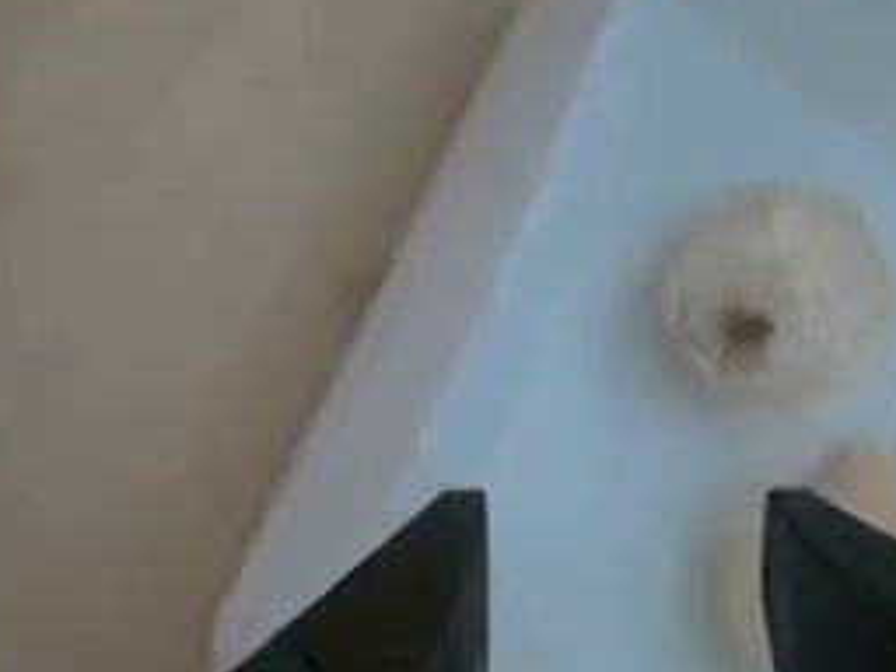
Toward the whitish garlic bulb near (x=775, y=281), the white tray near (x=750, y=47) must move in the image in this vertical direction: down.
Centring the whitish garlic bulb horizontally in the photo means moving it to the left.
